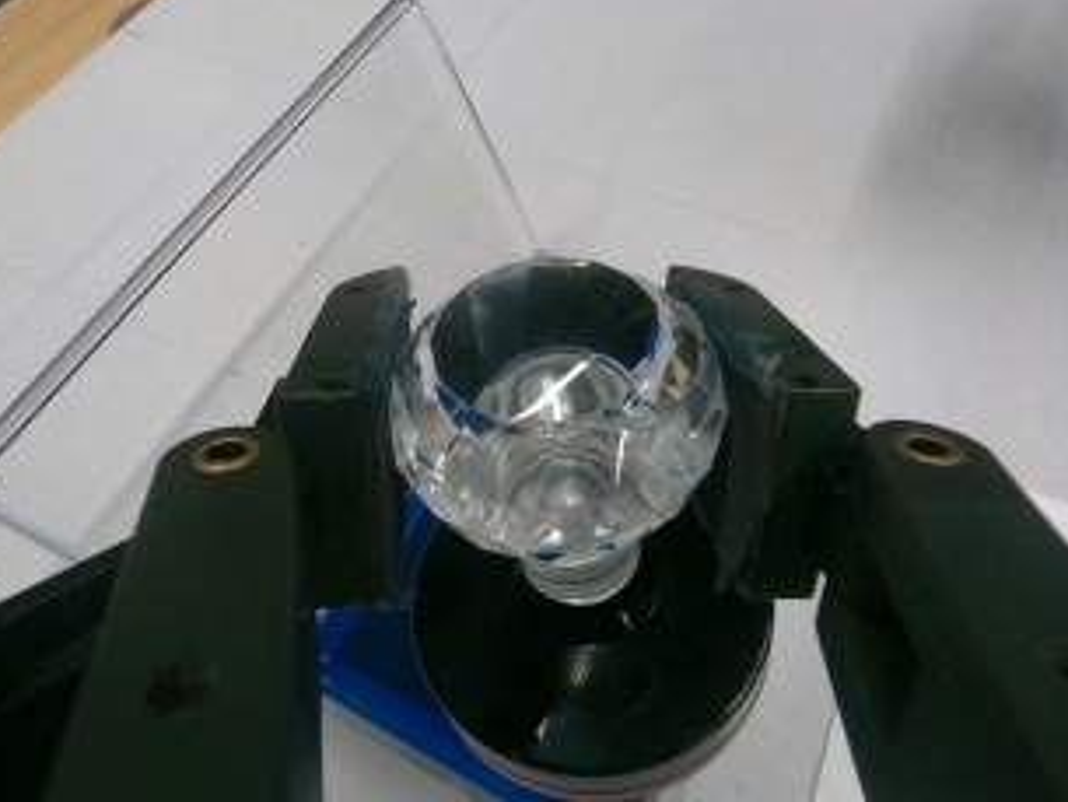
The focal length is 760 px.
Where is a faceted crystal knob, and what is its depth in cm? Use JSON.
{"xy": [526, 453], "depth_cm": 8.9}
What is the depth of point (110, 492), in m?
0.15
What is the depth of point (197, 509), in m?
0.07
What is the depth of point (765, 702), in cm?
17.6
